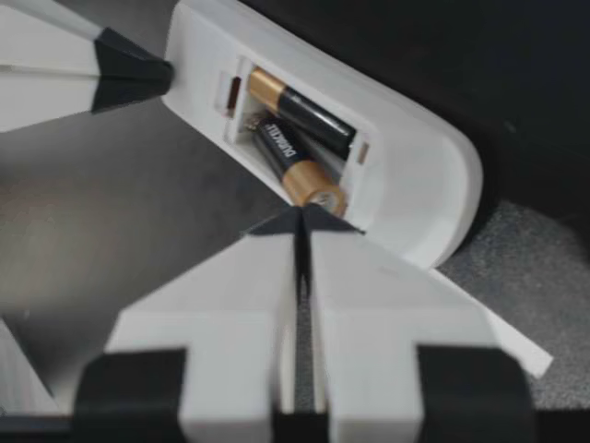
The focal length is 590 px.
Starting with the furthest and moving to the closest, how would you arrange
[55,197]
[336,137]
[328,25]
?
[55,197] → [328,25] → [336,137]

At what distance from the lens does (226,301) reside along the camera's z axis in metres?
0.07

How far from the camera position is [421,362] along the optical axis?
0.06 metres

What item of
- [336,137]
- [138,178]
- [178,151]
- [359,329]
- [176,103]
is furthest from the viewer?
[138,178]

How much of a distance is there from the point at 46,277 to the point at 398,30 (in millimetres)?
356

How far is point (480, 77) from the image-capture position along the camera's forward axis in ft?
0.53

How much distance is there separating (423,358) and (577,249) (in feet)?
0.35

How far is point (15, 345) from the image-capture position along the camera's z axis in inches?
21.00

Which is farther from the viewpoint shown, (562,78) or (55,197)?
(55,197)

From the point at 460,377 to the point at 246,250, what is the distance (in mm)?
44

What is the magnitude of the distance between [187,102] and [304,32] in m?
0.05

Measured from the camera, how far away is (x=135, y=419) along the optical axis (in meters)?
0.06

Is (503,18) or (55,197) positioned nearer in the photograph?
(503,18)

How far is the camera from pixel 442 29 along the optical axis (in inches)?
6.63

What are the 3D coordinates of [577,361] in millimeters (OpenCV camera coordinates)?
(76, 35, 156)

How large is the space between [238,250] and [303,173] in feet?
0.28

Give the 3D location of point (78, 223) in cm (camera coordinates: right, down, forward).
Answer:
(-13.9, -0.4, 38.2)

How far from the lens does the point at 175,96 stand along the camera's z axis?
226 mm

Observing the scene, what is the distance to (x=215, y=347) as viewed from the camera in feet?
0.21

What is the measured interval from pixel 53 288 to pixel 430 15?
358 millimetres

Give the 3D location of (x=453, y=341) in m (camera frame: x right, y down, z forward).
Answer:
(0.017, 0.012, 0.063)

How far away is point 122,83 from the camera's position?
210mm

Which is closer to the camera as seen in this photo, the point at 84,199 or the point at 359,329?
the point at 359,329
